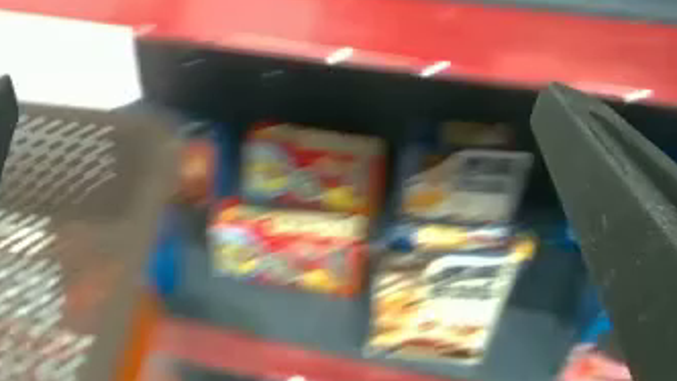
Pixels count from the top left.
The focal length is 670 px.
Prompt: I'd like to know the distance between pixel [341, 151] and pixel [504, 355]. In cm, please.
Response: roughly 27.0 cm

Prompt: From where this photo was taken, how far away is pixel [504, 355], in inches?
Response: Looks like 29.4 in.

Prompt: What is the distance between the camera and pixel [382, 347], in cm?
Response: Somewhere near 72.2 cm.

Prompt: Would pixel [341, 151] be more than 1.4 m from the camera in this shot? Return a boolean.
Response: false

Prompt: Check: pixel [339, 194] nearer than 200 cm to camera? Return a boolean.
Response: true

